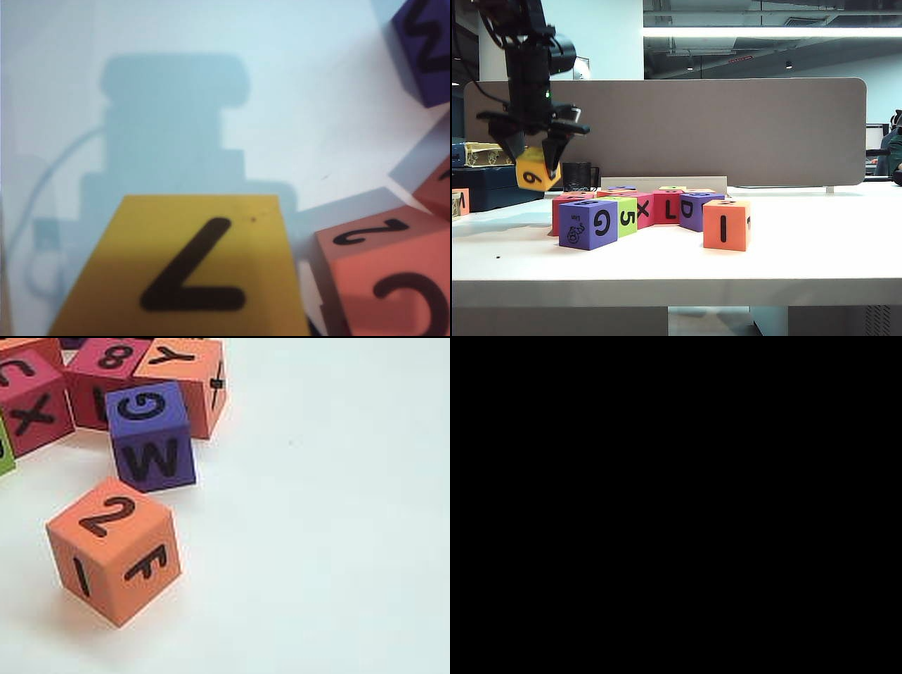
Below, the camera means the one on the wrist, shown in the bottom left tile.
the orange block at x=114, y=550 distance from viewpoint: 41.5 centimeters.
the scattered blocks at x=39, y=391 / the orange block at x=114, y=550 distance: 17.5 centimeters.
grip width for the scattered blocks at x=39, y=391: 4.9 centimeters.
the scattered blocks at x=39, y=391 camera range: 55.3 centimeters.
